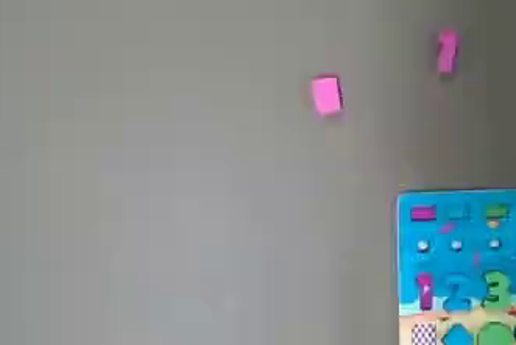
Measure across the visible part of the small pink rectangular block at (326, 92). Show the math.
True size ~ 3.6 cm
Opposite edges: (324, 75), (329, 114)
Size in pixels = sqrt((329 - 324)**2 + (114 - 75)**2) = 39 px
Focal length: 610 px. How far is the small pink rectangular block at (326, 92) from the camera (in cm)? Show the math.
Distance from the camera = focal length * true size / size in pixels = 610 * 3.6 / 39 = 56.3 cm
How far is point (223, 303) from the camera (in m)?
0.621
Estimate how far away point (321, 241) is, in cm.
60.5
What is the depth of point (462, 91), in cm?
57.3
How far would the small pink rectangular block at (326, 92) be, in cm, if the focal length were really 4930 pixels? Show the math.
Distance from the camera = focal length * true size / size in pixels = 4930 * 3.6 / 39 = 455.1 cm
